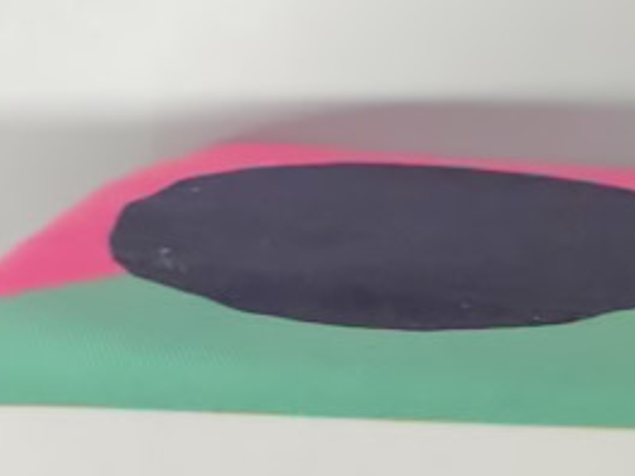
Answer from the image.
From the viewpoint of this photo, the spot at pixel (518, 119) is 15.8 cm away.
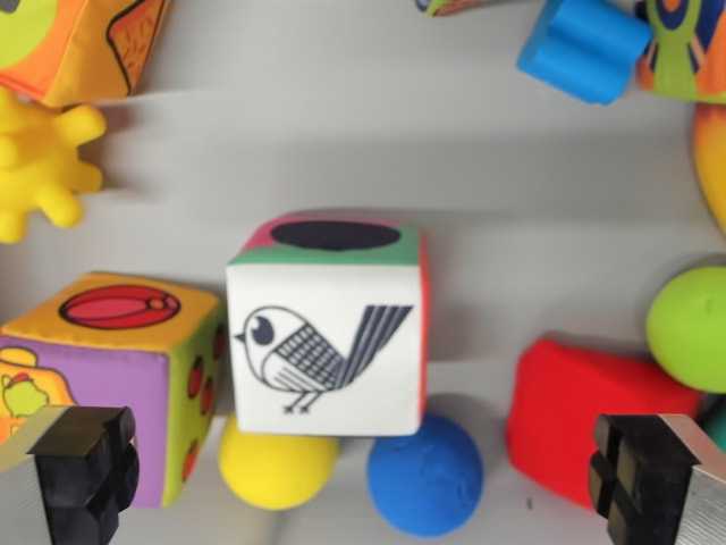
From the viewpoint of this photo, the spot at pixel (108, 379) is 23.8 cm away.
